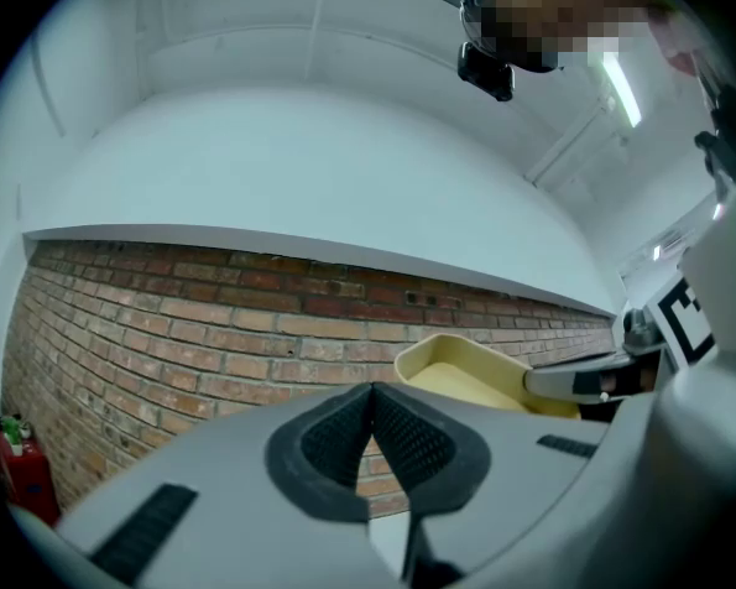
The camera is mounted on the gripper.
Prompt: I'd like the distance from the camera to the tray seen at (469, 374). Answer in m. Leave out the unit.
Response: 0.189

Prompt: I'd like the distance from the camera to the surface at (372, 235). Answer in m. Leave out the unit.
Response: 0.445

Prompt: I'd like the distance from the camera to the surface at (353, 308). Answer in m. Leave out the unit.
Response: 0.508

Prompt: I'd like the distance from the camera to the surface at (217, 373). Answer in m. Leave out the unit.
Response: 0.352

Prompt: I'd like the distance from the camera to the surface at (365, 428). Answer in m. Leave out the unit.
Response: 0.097

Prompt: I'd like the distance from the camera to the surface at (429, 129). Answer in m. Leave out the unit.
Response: 0.984

